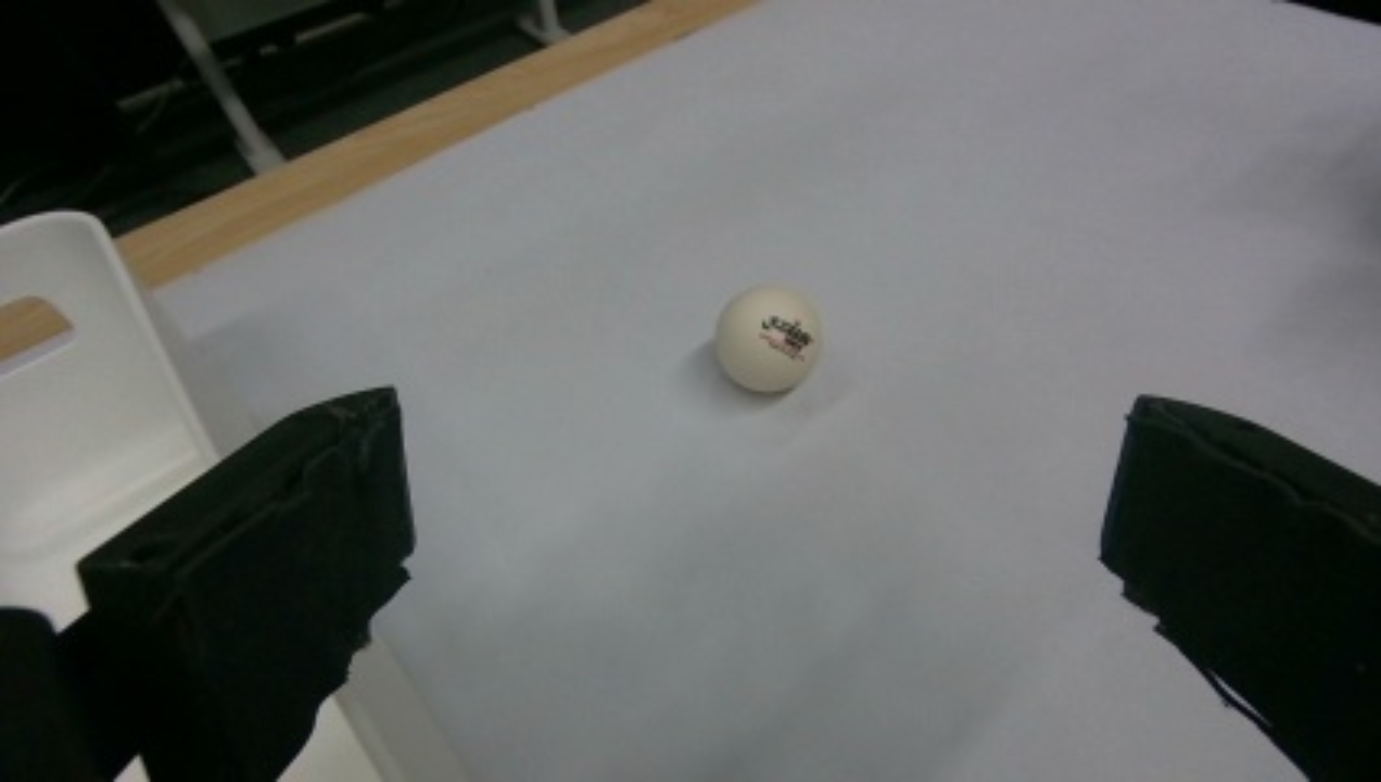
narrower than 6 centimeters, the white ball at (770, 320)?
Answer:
yep
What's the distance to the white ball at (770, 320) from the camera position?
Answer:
approx. 9.9 inches
